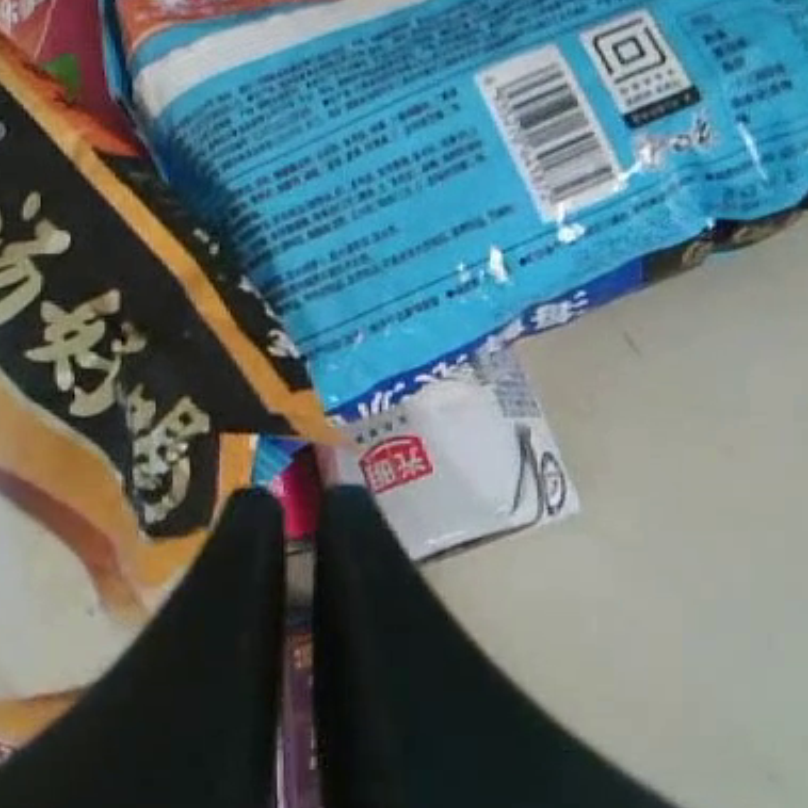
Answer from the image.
**Quick check: fingertips to the blue packet at pixel x=527, y=58, along the approach axis, how far?**
11.1 centimeters.

**What's the horizontal offset of the blue packet at pixel x=527, y=58 from the tool tip in this view?**
Right: 4.7 centimeters.

**wrist view, fingers at the blue packet at pixel x=527, y=58, up or down?**
Up.

